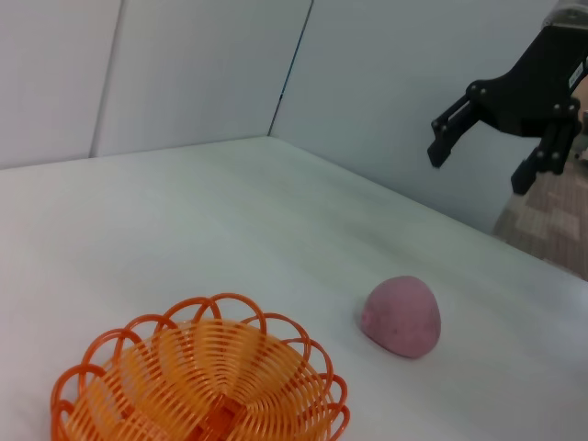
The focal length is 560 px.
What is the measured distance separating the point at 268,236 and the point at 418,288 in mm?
186

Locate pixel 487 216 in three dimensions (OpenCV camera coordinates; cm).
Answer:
(30.4, -1.0, 85.8)

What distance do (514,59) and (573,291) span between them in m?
0.328

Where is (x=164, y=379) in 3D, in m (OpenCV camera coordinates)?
(-0.067, 0.085, 0.305)

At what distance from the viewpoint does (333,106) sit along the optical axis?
0.906m

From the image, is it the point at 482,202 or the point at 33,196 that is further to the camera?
the point at 482,202

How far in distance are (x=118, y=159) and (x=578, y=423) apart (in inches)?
20.24

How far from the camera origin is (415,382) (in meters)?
0.427

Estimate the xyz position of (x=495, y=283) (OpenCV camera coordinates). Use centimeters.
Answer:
(24.7, 7.2, 67.1)

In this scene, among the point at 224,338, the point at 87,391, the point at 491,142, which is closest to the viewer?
the point at 87,391

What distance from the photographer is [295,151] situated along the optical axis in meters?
0.912

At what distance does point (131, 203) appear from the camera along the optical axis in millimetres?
543

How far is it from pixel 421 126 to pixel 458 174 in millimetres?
93

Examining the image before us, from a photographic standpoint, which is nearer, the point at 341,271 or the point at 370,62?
the point at 341,271

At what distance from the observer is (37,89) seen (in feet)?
1.659

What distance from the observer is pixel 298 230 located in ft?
2.033

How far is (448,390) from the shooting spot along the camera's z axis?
43.3 centimetres

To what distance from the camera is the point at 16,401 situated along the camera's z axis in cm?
29.2

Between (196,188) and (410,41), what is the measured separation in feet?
1.379

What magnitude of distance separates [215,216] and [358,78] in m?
0.415

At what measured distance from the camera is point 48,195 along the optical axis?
0.501 metres

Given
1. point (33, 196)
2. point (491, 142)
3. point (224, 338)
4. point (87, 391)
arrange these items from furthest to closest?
point (491, 142)
point (33, 196)
point (224, 338)
point (87, 391)

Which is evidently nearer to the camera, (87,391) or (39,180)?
(87,391)
